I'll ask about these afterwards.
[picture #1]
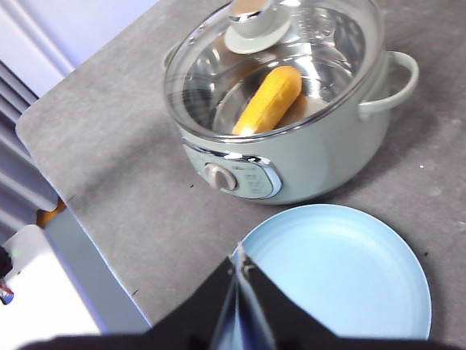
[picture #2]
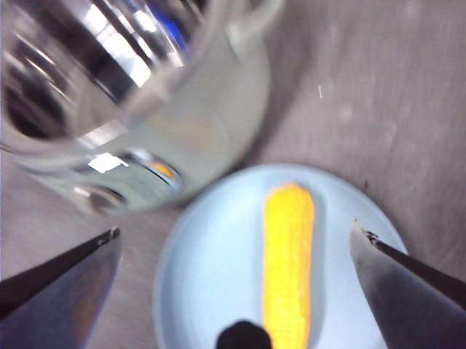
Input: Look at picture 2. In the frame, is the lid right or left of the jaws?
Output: left
